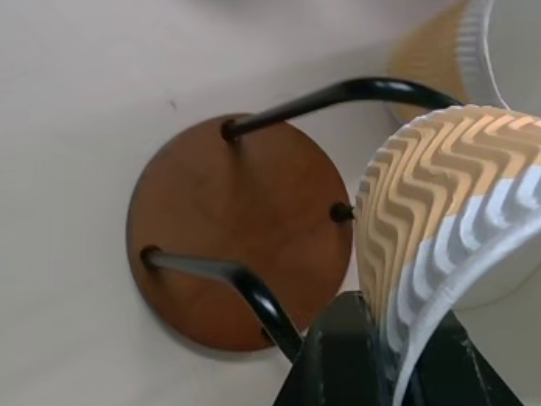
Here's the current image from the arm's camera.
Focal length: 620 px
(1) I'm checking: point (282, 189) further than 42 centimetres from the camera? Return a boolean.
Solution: false
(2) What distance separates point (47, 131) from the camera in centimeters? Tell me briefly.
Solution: 24.8 centimetres from the camera.
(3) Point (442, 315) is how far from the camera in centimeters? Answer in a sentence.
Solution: The depth is 6.6 centimetres.
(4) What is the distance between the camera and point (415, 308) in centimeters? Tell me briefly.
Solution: 6.9 centimetres, roughly.
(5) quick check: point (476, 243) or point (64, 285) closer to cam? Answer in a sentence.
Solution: Point (476, 243) is closer to the camera.
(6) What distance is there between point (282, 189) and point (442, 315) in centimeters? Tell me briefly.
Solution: Close to 21.8 centimetres.
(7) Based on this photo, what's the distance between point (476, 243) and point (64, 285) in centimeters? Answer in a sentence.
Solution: It comes to 21.3 centimetres.
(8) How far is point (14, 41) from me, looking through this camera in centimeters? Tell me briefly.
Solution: 24.4 centimetres, roughly.
